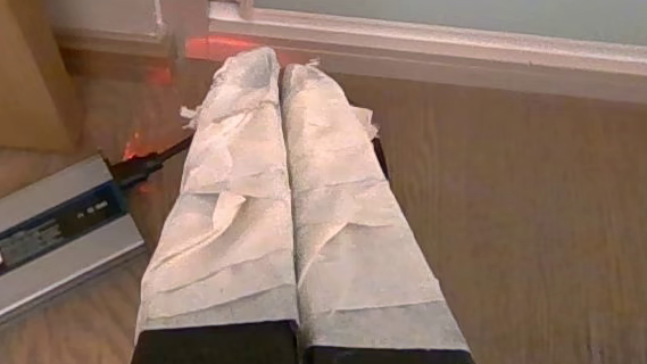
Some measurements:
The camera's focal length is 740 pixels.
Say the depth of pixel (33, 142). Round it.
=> That's 70cm.
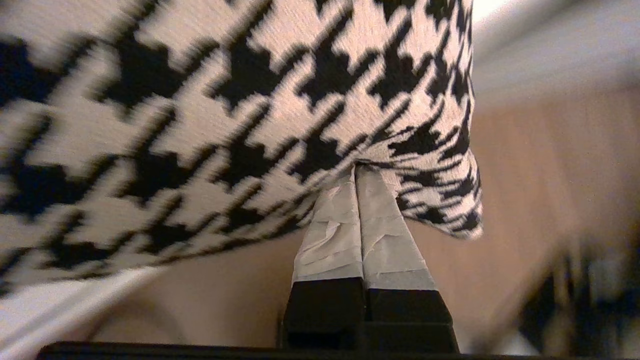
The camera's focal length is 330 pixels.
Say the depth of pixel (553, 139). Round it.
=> That's 131cm.
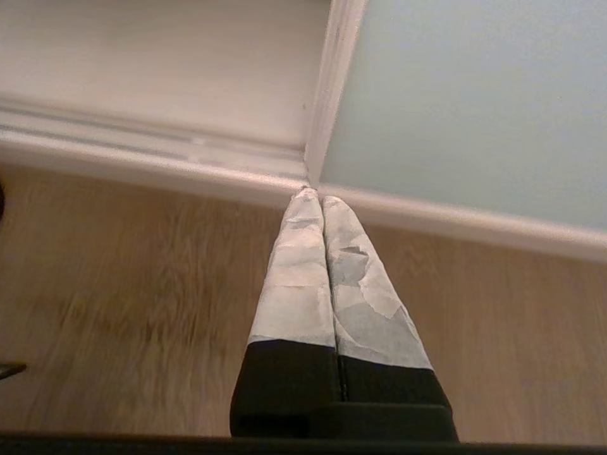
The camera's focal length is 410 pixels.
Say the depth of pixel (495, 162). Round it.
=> That's 64cm.
